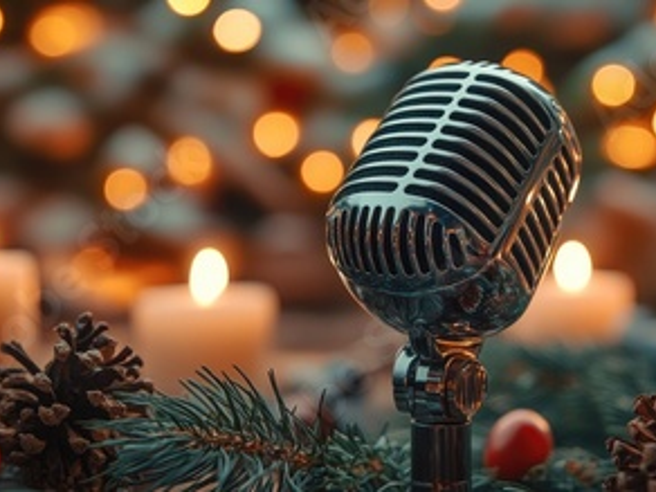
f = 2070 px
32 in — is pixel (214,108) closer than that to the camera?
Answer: No
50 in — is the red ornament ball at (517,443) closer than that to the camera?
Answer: Yes
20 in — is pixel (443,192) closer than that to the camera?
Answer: No
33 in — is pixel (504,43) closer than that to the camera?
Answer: No
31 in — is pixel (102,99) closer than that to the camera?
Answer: No
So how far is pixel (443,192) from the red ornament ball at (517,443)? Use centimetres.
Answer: Approximately 15.6 cm
